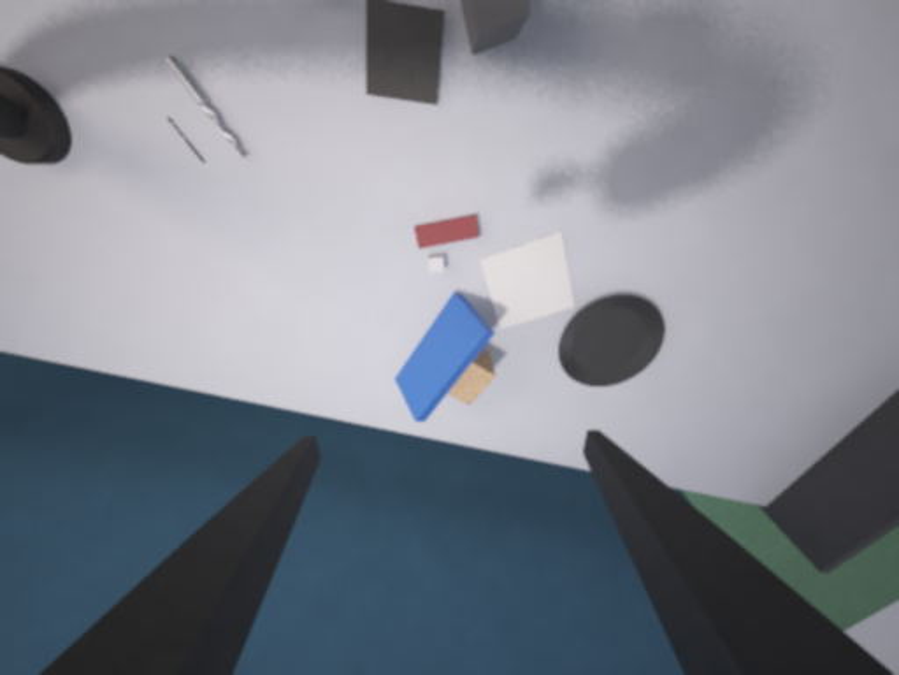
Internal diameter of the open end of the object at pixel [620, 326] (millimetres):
154
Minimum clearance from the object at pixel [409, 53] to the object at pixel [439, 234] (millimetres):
119
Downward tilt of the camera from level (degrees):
62
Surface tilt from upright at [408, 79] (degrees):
90
